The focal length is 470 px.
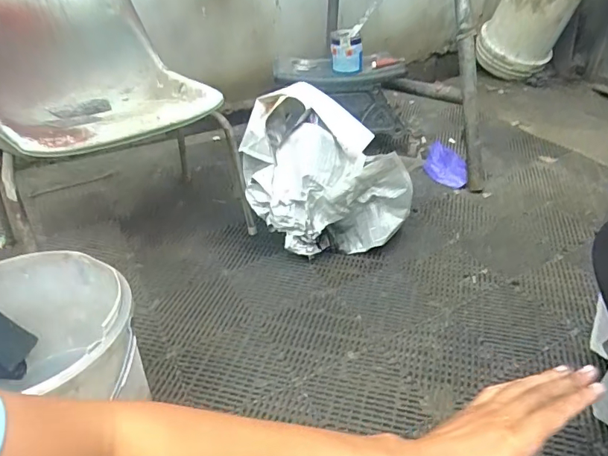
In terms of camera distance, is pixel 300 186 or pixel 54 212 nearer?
pixel 300 186

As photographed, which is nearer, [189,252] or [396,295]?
[396,295]

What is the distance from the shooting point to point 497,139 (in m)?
1.793

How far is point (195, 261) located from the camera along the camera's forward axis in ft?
4.262

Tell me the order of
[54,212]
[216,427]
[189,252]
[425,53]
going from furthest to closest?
[425,53] > [54,212] > [189,252] > [216,427]

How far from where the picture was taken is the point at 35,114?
1141 millimetres

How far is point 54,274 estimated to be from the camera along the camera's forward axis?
32.02 inches

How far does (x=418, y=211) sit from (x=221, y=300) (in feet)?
2.128

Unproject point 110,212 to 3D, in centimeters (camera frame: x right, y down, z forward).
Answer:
(-60.7, -4.8, 151.8)

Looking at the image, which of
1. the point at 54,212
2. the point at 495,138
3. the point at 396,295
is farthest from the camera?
the point at 495,138

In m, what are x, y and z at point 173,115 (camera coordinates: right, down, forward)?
(-0.278, -0.239, 1.025)

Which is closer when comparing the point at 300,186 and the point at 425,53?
the point at 300,186

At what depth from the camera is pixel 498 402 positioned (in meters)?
0.412

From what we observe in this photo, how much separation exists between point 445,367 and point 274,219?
53.3 cm

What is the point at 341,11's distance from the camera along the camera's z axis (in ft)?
6.233

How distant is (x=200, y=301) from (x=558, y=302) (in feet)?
2.810

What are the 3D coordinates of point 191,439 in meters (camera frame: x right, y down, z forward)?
(-0.078, 0.147, 0.329)

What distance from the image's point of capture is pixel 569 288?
44.63 inches

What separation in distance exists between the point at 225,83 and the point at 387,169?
1506mm

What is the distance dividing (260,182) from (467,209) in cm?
65.1

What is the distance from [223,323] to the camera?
1.085 metres

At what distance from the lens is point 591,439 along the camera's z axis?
825mm

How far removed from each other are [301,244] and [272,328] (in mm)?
260
